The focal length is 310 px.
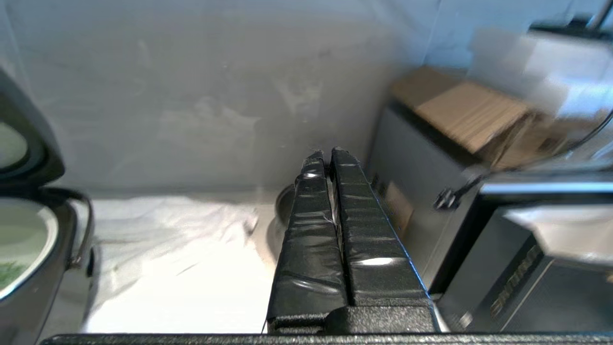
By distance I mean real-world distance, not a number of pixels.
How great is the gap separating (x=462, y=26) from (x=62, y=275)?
33.57 inches

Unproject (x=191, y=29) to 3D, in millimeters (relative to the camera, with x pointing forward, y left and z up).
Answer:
(566, 211, 269)

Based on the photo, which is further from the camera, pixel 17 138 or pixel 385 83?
pixel 385 83

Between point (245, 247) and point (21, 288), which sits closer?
point (21, 288)

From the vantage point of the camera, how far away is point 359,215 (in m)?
0.10

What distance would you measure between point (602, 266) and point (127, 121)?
79.6cm

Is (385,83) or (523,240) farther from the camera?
(385,83)

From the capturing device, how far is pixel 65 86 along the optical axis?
56.8 cm

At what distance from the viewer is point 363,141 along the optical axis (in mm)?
791

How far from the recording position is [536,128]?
48.4 cm

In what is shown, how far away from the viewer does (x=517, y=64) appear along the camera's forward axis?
496 millimetres

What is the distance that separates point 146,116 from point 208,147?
0.459 feet

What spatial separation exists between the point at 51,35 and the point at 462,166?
0.72 m

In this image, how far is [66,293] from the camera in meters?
0.38

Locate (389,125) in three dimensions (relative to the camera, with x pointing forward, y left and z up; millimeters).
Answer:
(699, -193, 112)

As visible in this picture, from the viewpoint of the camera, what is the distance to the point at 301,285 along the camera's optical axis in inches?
2.87

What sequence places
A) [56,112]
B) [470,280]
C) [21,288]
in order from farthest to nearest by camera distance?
[56,112] → [470,280] → [21,288]

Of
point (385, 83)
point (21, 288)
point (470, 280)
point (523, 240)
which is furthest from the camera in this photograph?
point (385, 83)

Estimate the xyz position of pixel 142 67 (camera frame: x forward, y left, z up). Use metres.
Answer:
(0.581, 0.308, 0.204)

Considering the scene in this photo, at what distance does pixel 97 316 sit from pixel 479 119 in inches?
26.27

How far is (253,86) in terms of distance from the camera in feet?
2.13

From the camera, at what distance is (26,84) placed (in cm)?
55.0

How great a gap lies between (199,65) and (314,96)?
249 mm
